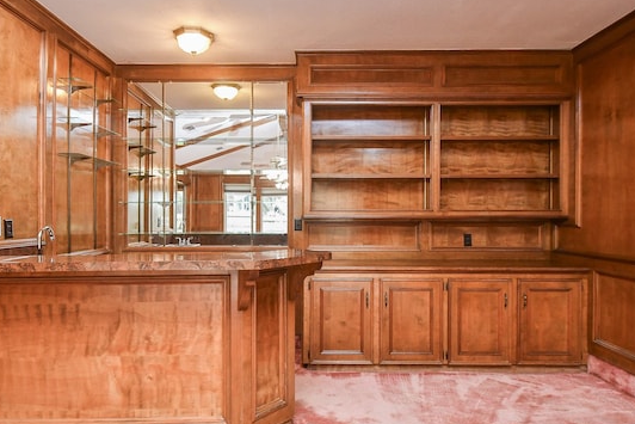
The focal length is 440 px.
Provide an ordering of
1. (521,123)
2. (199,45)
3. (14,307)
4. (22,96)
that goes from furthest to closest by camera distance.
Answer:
(521,123) > (199,45) > (22,96) > (14,307)

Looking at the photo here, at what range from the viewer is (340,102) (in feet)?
12.1

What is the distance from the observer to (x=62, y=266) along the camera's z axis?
72.7 inches

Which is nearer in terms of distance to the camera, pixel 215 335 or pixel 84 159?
pixel 215 335

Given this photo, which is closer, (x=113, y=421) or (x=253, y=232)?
(x=113, y=421)

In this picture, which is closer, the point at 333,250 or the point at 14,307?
the point at 14,307

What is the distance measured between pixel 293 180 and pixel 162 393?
2.23 m

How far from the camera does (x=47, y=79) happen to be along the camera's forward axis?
9.61 feet

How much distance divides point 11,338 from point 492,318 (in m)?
3.12

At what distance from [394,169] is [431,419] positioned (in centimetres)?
210

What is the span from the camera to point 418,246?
3921 millimetres

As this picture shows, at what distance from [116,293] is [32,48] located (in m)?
1.78

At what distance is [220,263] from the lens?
1.97 metres

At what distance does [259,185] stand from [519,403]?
2.65m

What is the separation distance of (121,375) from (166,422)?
328 mm

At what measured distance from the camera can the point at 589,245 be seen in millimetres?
3459

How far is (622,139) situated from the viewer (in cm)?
312

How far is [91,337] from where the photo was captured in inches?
86.9

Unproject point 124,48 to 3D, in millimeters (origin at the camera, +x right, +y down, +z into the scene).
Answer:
(-1575, -1336, 3583)

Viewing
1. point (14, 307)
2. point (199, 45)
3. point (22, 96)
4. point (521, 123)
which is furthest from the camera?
point (521, 123)

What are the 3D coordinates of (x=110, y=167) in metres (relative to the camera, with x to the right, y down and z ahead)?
(-1.88, -0.40, 3.98)

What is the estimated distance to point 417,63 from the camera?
368 centimetres

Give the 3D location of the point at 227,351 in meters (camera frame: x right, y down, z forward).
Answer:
(-0.45, 0.70, 2.22)
